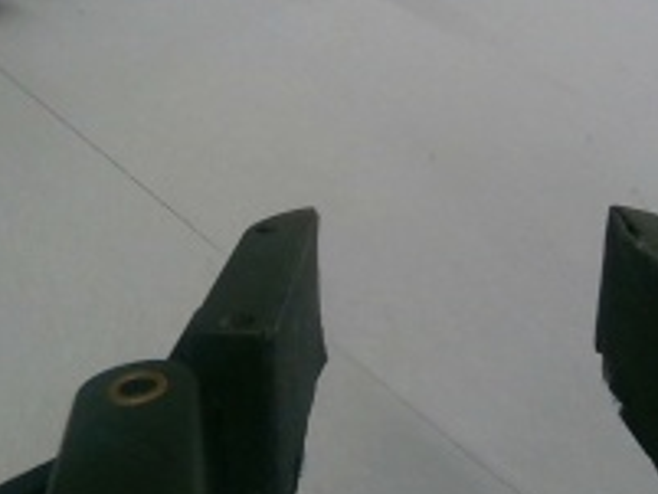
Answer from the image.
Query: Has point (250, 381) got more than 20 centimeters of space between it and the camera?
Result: No
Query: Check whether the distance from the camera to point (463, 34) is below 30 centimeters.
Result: Yes
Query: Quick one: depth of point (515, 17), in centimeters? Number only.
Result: 23.2
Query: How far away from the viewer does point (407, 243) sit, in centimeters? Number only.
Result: 18.3
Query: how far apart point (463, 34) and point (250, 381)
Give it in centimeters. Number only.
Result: 18.3
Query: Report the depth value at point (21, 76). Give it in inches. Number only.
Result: 9.0
